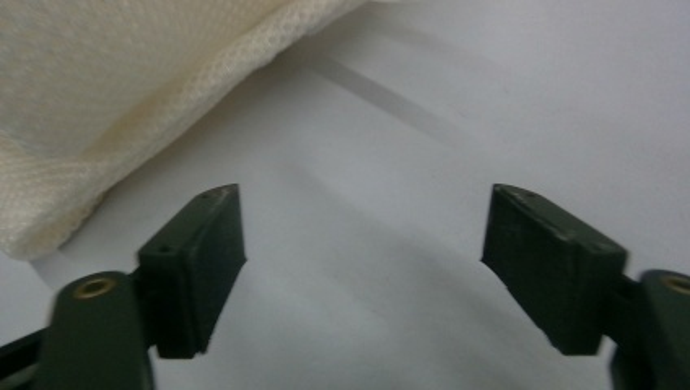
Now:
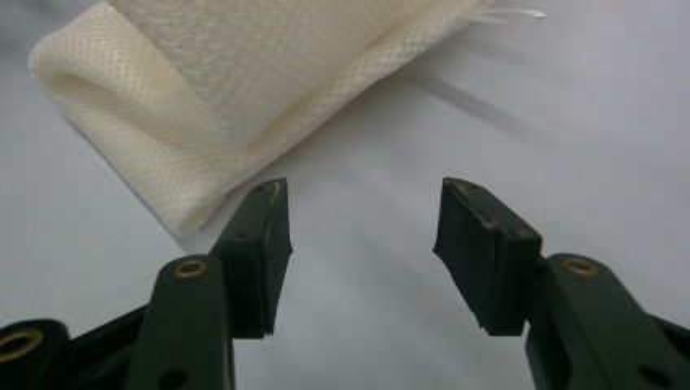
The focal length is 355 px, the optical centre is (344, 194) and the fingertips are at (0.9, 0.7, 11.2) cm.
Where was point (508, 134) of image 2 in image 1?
[413, 127]
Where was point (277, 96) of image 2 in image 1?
[113, 94]
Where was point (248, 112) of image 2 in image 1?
[69, 117]
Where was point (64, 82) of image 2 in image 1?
out of view
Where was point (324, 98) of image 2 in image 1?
[186, 92]
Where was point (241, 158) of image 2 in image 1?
[86, 167]
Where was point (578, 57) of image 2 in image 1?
[494, 42]
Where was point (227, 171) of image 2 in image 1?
[68, 183]
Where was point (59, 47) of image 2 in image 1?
out of view
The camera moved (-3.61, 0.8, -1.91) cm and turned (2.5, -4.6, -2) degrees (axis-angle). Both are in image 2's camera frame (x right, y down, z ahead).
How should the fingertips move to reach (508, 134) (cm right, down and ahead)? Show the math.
Same point in image 1: (413, 127)
Lens distortion: small
Corrected for the turn = (413, 127) rotated by (-2.5, 4.6, 2) degrees = (445, 145)
Shift in x = 445 - 508 = -63 px
Pixels from centre = 445 - 344 = 101 px
Depth = (focal length * move right - pixels from centre * move ahead) / shift = (355 * (-3.61) - 101 * (-1.91)) / (-63) = (-1281.55 - (-192.91)) / (-63) = -1088.64 / (-63) = 17.3 cm
Right of the camera = (x - centre x) * depth / focal length = (508 - 344) * 17.3 / 355 = 8.0 cm
Down from the camera = (y - centre y) * depth / focal length = (134 - 194) * 17.3 / 355 = -2.9 cm
From the fingertips = (right, down, depth) - fingertips = (8.0, -2.9, 17.3) - (0.9, 0.7, 11.2) = (7.1, -3.6, 6.1) cm
Between the fingers? no
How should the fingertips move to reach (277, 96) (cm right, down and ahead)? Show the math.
Same point in image 1: (113, 94)
Lens distortion: small
Corrected for the turn = (113, 94) rotated by (-2.5, 4.6, 2) degrees = (157, 108)
Shift in x = 157 - 277 = -120 px
Pixels from centre = 157 - 344 = -187 px
Depth = (focal length * move right - pixels from centre * move ahead) / shift = (355 * (-3.61) - (-187) * (-1.91)) / (-120) = (-1281.55 - 357.17) / (-120) = -1638.72 / (-120) = 13.7 cm
Right of the camera = (x - centre x) * depth / focal length = (277 - 344) * 13.7 / 355 = -2.6 cm
Down from the camera = (y - centre y) * depth / focal length = (96 - 194) * 13.7 / 355 = -3.8 cm
From the fingertips = (right, down, depth) - fingertips = (-2.6, -3.8, 13.7) - (0.9, 0.7, 11.2) = (-3.5, -4.5, 2.5) cm
Between the fingers? no
